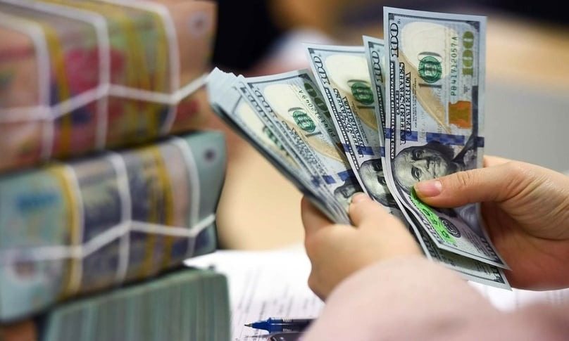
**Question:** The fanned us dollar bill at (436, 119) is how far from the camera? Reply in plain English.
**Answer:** Seen from the camera, the fanned us dollar bill at (436, 119) lies at a depth of 0.67 m.

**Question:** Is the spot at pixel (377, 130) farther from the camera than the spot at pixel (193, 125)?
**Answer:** Yes.

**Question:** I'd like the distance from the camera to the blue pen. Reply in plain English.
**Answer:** From where the picture was taken, the blue pen is about 0.65 m away.

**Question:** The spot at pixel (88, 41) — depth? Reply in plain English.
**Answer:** The distance between the lens and the spot at pixel (88, 41) is 0.51 m.

